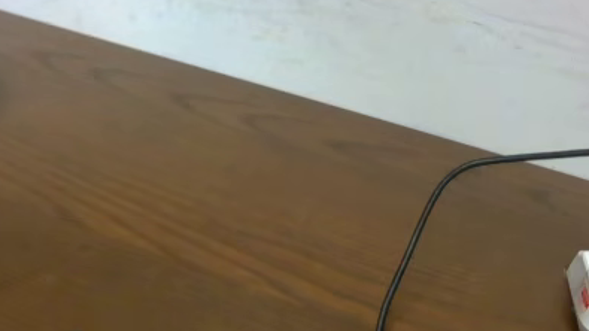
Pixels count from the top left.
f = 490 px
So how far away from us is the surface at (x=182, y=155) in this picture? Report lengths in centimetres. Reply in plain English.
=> The camera sees the surface at (x=182, y=155) at a depth of 47.5 cm.
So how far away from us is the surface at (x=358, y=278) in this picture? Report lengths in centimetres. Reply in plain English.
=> The camera sees the surface at (x=358, y=278) at a depth of 35.5 cm.
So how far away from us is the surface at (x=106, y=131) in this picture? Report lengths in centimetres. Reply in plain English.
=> The camera sees the surface at (x=106, y=131) at a depth of 49.4 cm.
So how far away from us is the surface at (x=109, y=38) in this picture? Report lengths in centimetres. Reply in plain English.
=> The camera sees the surface at (x=109, y=38) at a depth of 70.0 cm.
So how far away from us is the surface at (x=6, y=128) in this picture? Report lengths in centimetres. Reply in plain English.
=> The camera sees the surface at (x=6, y=128) at a depth of 47.5 cm.
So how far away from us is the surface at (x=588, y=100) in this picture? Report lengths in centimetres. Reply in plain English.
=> The camera sees the surface at (x=588, y=100) at a depth of 53.2 cm.
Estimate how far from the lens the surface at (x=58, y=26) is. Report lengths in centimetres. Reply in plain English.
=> The camera depth at the surface at (x=58, y=26) is 72.4 cm.
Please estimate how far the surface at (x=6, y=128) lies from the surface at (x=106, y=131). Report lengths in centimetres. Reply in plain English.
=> The distance of the surface at (x=6, y=128) from the surface at (x=106, y=131) is about 8.7 cm.
